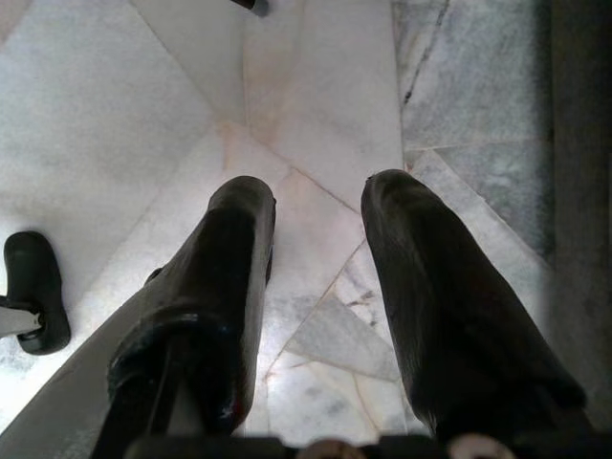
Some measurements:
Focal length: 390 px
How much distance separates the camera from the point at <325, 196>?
65.0 cm
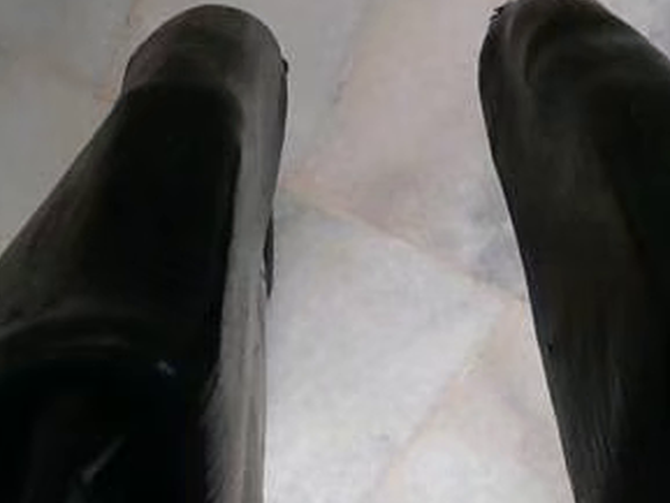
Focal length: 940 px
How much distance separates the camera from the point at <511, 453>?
69.4 cm
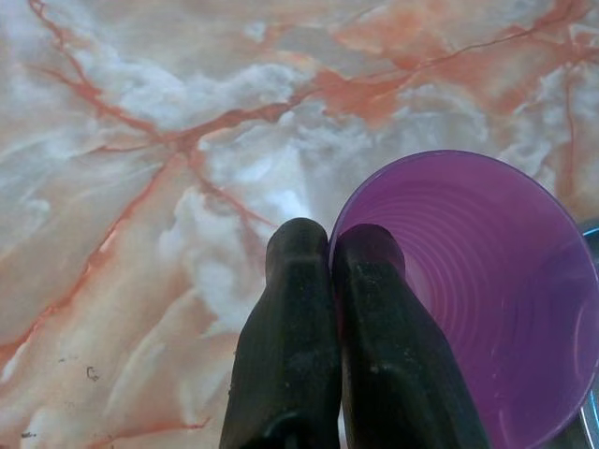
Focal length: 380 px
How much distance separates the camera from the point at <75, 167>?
22.6 cm
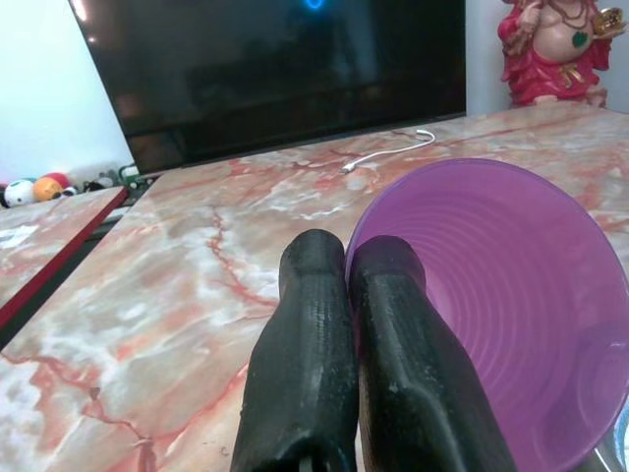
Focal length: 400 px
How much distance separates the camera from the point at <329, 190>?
61.6 cm
